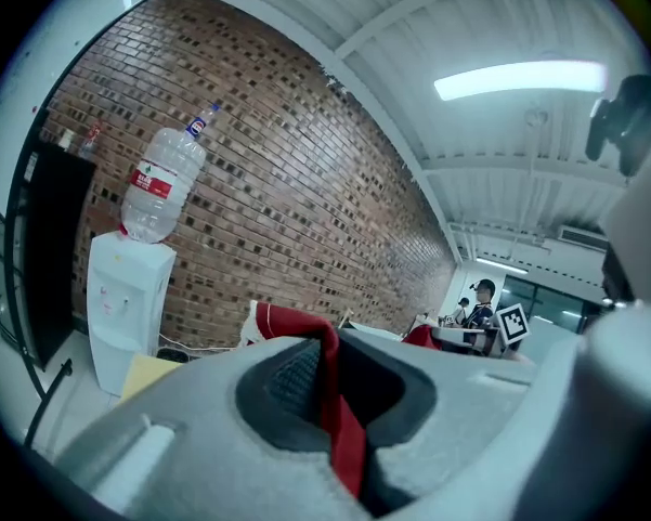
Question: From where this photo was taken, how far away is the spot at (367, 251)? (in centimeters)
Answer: Approximately 156.1 cm

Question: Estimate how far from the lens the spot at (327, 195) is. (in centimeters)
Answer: Approximately 116.0 cm

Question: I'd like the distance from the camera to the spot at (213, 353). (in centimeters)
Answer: Approximately 97.5 cm

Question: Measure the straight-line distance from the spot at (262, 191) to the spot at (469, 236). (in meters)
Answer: Approximately 3.728 m

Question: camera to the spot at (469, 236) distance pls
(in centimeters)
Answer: Approximately 264.5 cm

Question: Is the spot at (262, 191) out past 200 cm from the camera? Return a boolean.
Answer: False

